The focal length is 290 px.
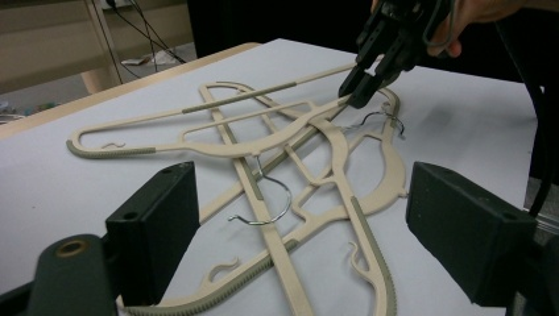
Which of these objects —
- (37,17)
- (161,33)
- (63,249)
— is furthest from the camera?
(161,33)

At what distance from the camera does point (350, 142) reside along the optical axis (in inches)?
12.70

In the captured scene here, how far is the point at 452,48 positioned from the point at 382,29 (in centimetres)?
7.3

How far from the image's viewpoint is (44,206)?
25.1cm

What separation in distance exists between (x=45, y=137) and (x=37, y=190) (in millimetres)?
107

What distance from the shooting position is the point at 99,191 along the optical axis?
0.871 feet

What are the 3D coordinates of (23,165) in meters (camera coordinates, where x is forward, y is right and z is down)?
(0.298, -0.270, 0.007)

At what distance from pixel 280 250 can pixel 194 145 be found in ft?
0.52

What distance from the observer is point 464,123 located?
0.36m

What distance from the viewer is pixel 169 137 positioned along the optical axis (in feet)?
1.11

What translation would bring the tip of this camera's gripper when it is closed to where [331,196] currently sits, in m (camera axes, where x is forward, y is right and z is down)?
(0.144, 0.037, 0.027)

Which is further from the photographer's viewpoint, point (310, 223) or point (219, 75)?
point (219, 75)

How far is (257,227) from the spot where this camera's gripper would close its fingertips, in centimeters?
12.9

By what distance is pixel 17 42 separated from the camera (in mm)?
1223

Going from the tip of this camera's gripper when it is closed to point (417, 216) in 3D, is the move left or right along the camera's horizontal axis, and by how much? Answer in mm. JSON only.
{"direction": "right", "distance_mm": 37}

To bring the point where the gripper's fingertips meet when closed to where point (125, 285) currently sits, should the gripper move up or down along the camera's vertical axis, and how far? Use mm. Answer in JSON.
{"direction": "down", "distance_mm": 23}

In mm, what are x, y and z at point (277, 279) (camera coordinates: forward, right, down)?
(195, -1, 83)

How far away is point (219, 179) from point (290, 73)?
285 millimetres

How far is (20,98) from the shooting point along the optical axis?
1.84m

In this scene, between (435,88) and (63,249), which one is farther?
(435,88)

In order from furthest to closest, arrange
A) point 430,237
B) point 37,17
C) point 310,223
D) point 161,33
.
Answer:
point 161,33 > point 37,17 > point 310,223 > point 430,237

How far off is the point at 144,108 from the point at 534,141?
0.51m

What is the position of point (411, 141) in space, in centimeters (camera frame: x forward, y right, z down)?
(32.7, 15.2, -1.9)

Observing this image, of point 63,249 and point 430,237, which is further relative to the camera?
point 430,237

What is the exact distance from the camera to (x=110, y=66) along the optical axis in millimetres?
1526

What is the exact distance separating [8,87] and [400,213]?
168.8cm

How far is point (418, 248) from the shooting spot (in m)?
0.21
